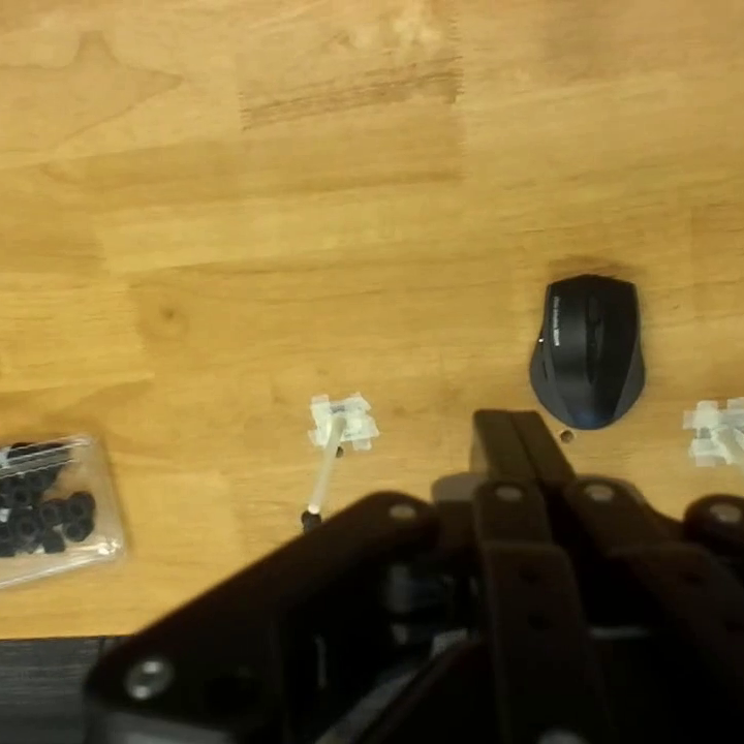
If the computer mouse were slid sideways to the nearer side edge of the photo, which edge would it reach, left or right?
right
A puck slides from the computer mouse horizontally toward the left border of the image. Will it go over the image's central vertical line?
yes
